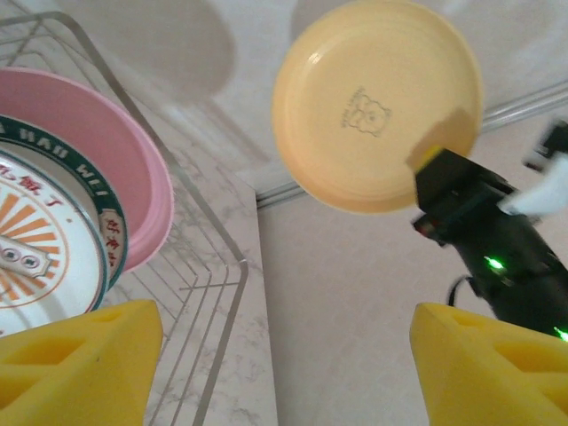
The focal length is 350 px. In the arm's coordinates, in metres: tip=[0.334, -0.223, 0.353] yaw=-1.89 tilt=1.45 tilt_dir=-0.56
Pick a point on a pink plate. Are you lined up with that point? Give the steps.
Pink plate: pixel (46, 99)
Where the gripper would land if lowered vertically: left of the image
Offset right in the image ≈ -0.053 m (as if seen from straight overhead; perspective puts the point's pixel right of the landing spot)
Offset up in the image ≈ 0.195 m
Image right, in the arm's axes = (cos(yaw), sin(yaw)) = (cos(-1.89), sin(-1.89)) = (-0.314, -0.949)
Image up, in the arm's axes = (-sin(yaw), cos(yaw)) = (0.949, -0.314)
Move = offset right · image right + offset up · image up = -0.053 · (-0.314, -0.949) + 0.195 · (0.949, -0.314) = (0.202, -0.011) m
Goal = tip + move = (0.334, -0.223) + (0.202, -0.011) = (0.536, -0.234) m
Length of the move = √(0.202² + (-0.011)²) = 0.202 m
Lined up (within 0.02 m)? 0.202 ≥ 0.02, so no
